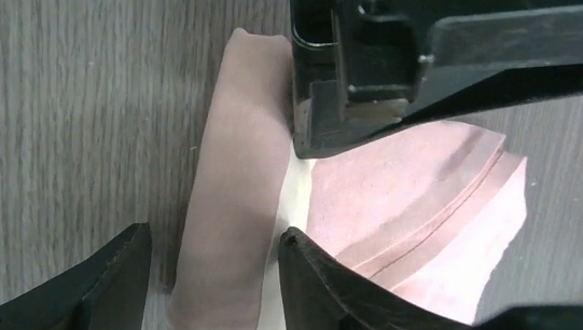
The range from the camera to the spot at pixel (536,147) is 273 mm.
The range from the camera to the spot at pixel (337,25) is 74 mm.
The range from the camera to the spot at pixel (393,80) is 67 mm.
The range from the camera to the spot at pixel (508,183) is 220 mm.
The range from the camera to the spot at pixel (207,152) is 146 mm.
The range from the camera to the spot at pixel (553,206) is 296 mm.
